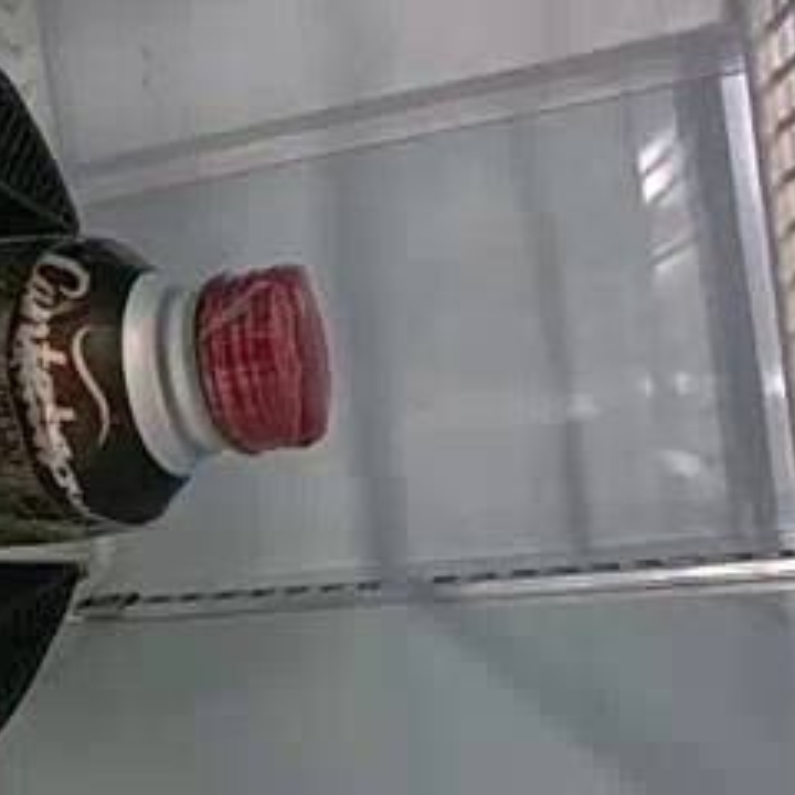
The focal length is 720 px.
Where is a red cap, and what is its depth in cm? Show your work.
Pixel: (263, 349)
Endpoints: (252, 273), (274, 444)
Size in pixels = √((274 − 252)² + (444 − 273)²) = 172 px
True size ≈ 3.6 cm
Distance from the camera = focal length × true size / size in pixels = 720 × 3.6 / 172 = 15.1 cm
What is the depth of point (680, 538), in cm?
28.0
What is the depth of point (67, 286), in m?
0.147
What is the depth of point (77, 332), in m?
0.144
